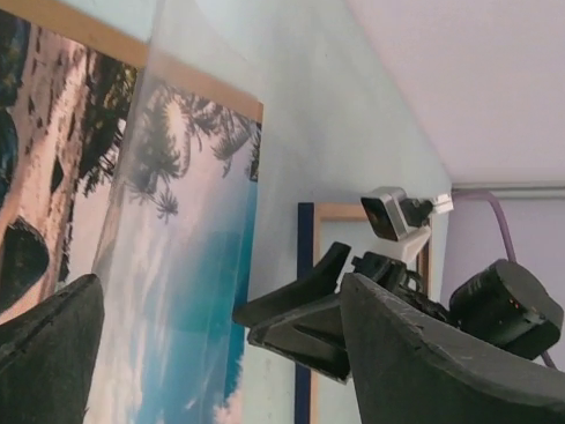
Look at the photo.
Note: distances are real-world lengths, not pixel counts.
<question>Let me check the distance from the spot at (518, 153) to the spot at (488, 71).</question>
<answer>~10.6 in.</answer>
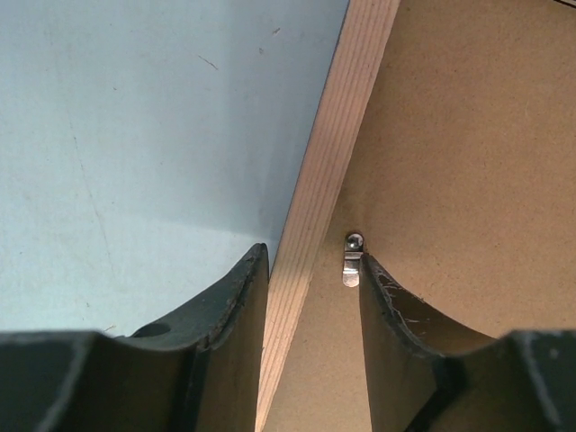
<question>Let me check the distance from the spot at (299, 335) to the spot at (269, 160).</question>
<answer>~3.0 in.</answer>
